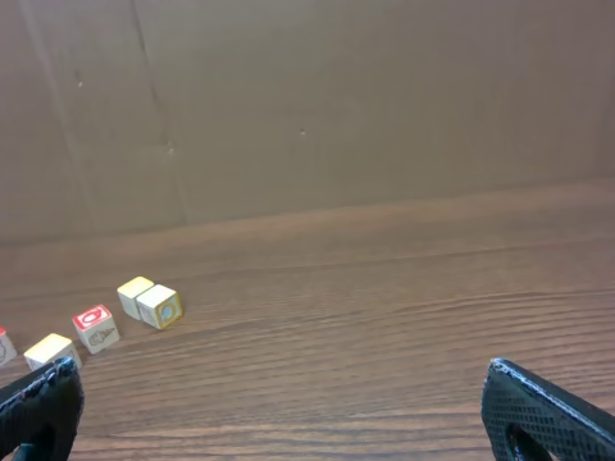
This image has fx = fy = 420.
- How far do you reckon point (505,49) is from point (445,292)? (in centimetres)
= 34.9
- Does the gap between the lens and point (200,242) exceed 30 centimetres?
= yes
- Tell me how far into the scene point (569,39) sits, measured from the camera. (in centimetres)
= 55.4
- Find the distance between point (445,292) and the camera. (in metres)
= 0.420
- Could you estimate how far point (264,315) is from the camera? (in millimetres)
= 415
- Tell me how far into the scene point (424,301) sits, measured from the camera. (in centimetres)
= 41.1
